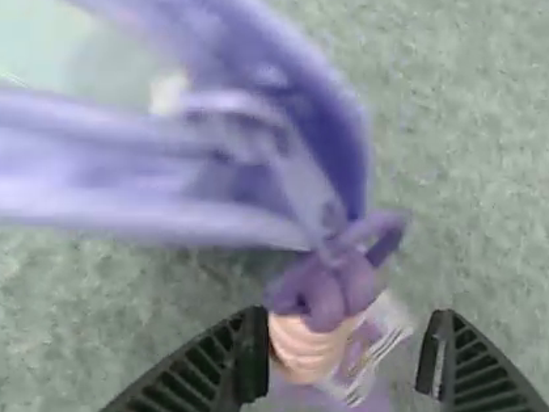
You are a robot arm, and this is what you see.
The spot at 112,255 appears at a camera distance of 257 mm.
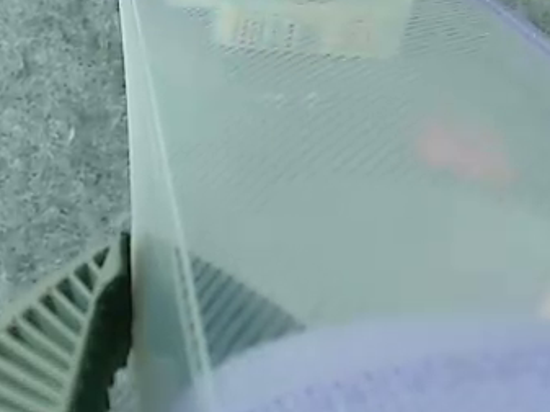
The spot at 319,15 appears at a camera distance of 219 mm.
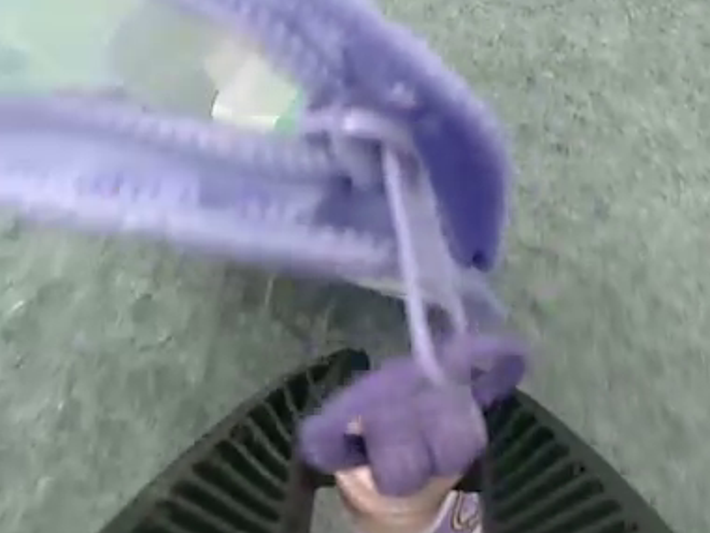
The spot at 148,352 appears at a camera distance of 267 mm.
